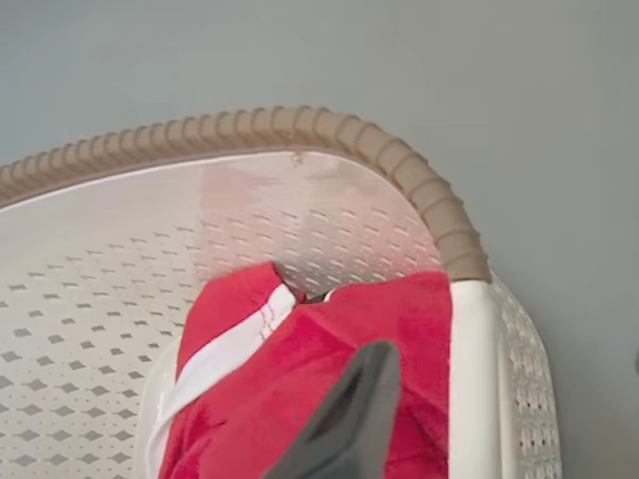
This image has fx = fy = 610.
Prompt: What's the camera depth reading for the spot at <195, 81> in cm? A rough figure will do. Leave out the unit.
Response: 46

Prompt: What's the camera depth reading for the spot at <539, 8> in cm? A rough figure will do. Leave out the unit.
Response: 32

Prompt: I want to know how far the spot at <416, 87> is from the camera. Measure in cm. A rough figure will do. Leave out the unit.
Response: 35

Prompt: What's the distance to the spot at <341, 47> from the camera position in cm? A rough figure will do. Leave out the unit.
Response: 39

